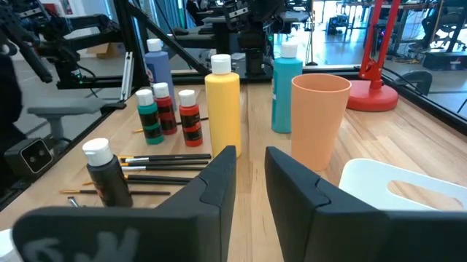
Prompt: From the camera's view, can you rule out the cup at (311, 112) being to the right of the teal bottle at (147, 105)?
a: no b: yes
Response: a

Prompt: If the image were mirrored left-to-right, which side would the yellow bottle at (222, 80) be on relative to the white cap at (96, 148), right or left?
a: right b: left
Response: b

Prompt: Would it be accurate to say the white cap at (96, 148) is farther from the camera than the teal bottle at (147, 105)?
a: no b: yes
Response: a

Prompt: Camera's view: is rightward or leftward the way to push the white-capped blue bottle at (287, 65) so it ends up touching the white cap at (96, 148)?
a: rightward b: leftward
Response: b

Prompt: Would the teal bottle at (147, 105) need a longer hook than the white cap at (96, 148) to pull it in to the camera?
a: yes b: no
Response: a

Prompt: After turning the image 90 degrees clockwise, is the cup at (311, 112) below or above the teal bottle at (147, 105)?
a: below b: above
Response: a

